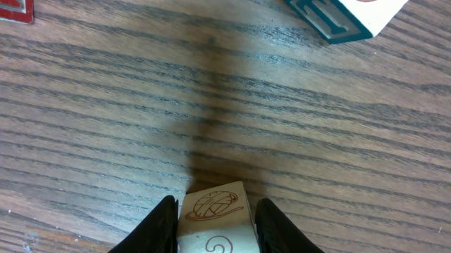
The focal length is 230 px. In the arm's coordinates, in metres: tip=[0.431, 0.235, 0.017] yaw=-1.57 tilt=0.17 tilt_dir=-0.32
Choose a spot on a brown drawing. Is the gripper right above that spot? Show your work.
Brown drawing: pixel (213, 204)
Spot straight below the gripper: (223, 209)
Gap right in the image: about -0.003 m
Gap up in the image: about 0.001 m
Image right, in the arm's axes = (cos(yaw), sin(yaw)) = (cos(-1.57), sin(-1.57)) = (0.001, -1.000)
Image up, in the arm's axes = (-sin(yaw), cos(yaw)) = (1.000, 0.001)
Move = gap right * image right + gap up * image up = -0.003 * (0.001, -1.000) + 0.001 * (1.000, 0.001) = (0.001, 0.003) m
New position = tip + move = (0.431, 0.235) + (0.001, 0.003) = (0.432, 0.238) m
Length of the move = sqrt(0.001^2 + 0.003^2) = 0.003 m
Lined up (within 0.02 m)? 0.003 < 0.02, so yes
